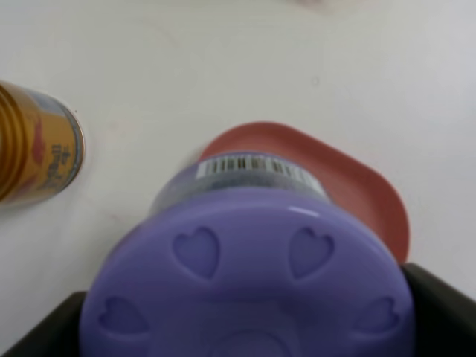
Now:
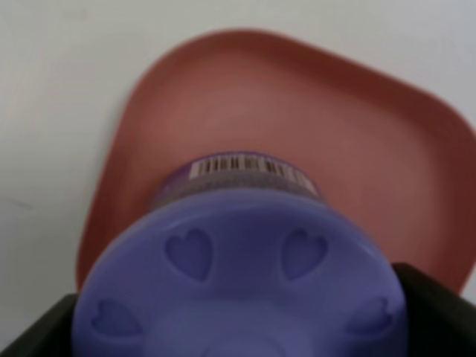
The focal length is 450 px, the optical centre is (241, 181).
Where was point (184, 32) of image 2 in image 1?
[231, 118]
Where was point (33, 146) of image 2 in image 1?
[123, 176]
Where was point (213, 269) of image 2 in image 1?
moved
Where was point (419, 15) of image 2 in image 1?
[367, 125]
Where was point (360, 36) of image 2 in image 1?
[333, 133]
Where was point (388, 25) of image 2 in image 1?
[350, 129]
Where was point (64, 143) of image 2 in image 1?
[144, 176]
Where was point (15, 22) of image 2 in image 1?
[129, 100]
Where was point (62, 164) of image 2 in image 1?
[140, 190]
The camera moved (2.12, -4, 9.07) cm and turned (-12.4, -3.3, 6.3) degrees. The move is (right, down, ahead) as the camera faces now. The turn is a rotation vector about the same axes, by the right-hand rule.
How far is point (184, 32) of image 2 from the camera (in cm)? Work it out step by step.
Match in image 1: (231, 118)
Lens distortion: small
Corrected for the turn = (231, 118) rotated by (12.4, 3.3, -6.3) degrees = (244, 14)
Shift in x = 244 - 184 = 60 px
Pixels from centre = 244 - 241 = 3 px
Depth = (focal length · move right - pixels from centre · move ahead) / shift = (450 · 2.12 - 3 · 9.07) / 60 = (954 - 27.21) / 60 = 926.79 / 60 = 15.4 cm
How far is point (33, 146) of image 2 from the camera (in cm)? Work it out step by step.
Match in image 1: (123, 176)
Lens distortion: small
Corrected for the turn = (123, 176) rotated by (12.4, 3.3, -6.3) degrees = (143, 90)
Shift in x = 143 - 33 = 110 px
Pixels from centre = 143 - 241 = -98 px
Depth = (focal length · move right - pixels from centre · move ahead) / shift = (450 · 2.12 - (-98) · 9.07) / 110 = (954 - (-888.86)) / 110 = 1842.86 / 110 = 16.8 cm
